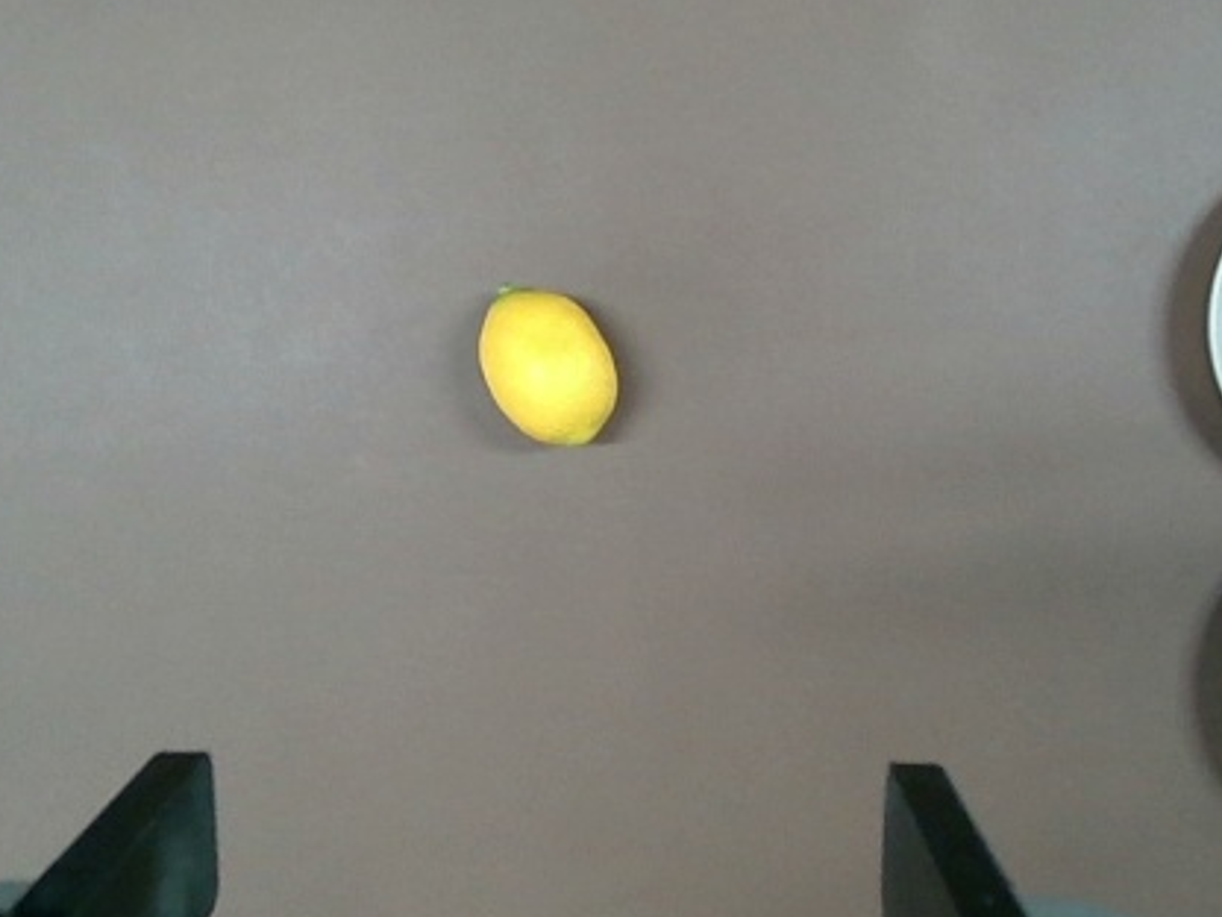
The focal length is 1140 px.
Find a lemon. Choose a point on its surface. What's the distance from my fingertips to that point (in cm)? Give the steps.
Where the fingertips would meet: pixel (551, 819), depth ≈ 16.4 cm
Lemon: pixel (544, 360), depth ≈ 56.8 cm
Ahead = object depth - fingertip depth = 56.8 - 16.4 = 40.4 cm
Right of the fingertips ≈ -2.9 cm
Down from the fingertips ≈ -7.7 cm
Distance = √(ahead² + right² + down²) = √(40.4² + (-2.9)² + (-7.7)²) = 41.2 cm
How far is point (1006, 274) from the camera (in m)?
0.627
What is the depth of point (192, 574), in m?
0.626
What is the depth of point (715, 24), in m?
0.623
